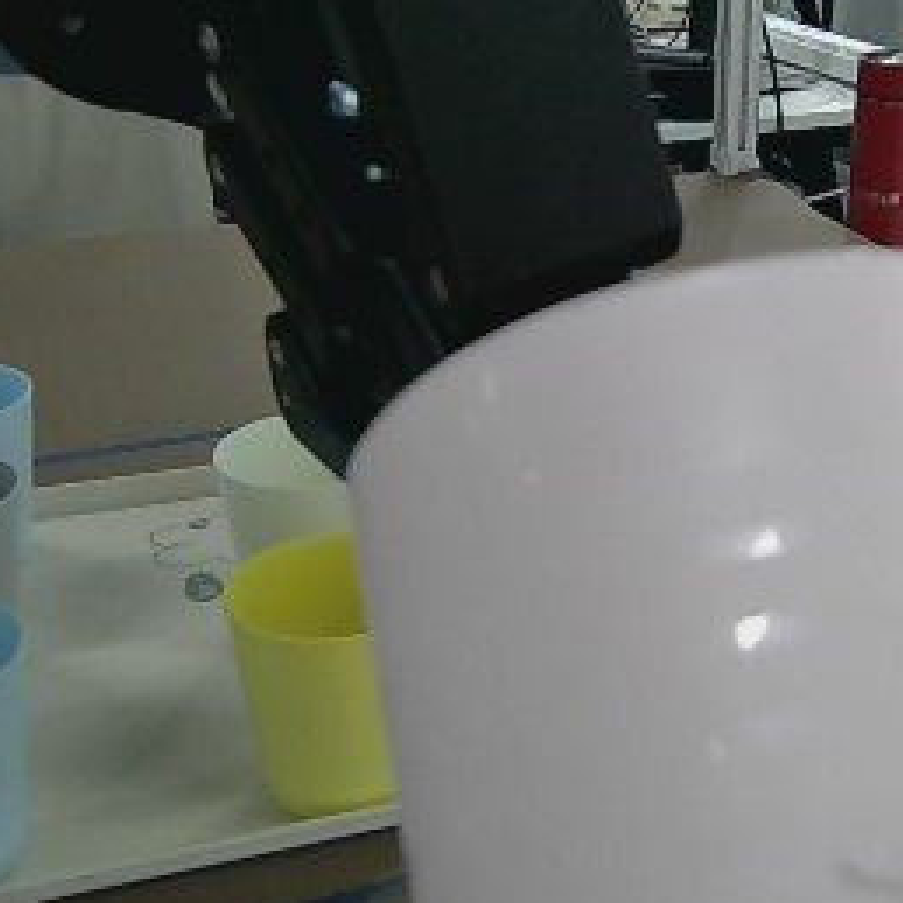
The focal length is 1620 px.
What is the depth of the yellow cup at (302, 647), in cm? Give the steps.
True size ≈ 9.6 cm
Opposite edges: (283, 545), (332, 810)
Apparent size = √((332 − 283)² + (810 − 545)²) = 269 px
Depth = focal length × true size ÷ apparent size = 1620 × 9.6 ÷ 269 = 57.8 cm
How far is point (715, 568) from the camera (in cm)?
13.3
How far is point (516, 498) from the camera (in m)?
0.14
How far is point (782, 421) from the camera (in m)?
0.14
